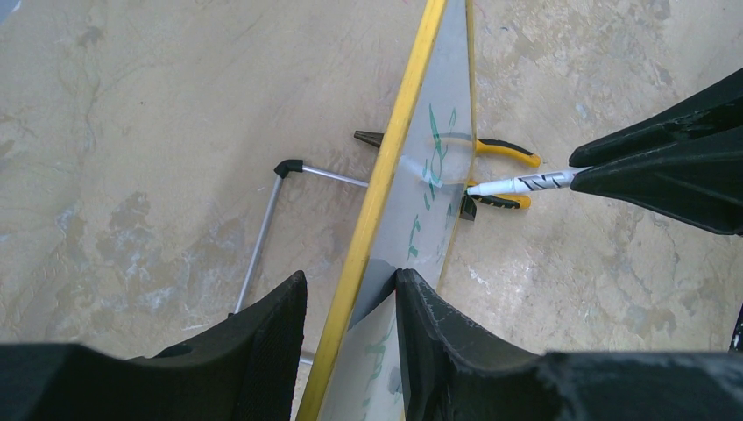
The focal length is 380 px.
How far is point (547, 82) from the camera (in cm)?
35.5
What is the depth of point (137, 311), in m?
0.299
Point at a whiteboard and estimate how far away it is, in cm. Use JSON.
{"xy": [357, 381], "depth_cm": 13.2}
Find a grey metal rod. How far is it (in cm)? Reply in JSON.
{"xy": [279, 180], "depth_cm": 32.2}
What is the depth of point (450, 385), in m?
0.072
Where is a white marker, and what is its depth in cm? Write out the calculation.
Location: (558, 179)
Edges: (468, 193), (574, 177)
Apparent span = sqrt((574 - 468)^2 + (193 - 177)^2) = 107 px
True span: about 6.4 cm
Distance from the camera = focal length * true span / apparent span = 380 * 6.4 / 107 = 22.7 cm
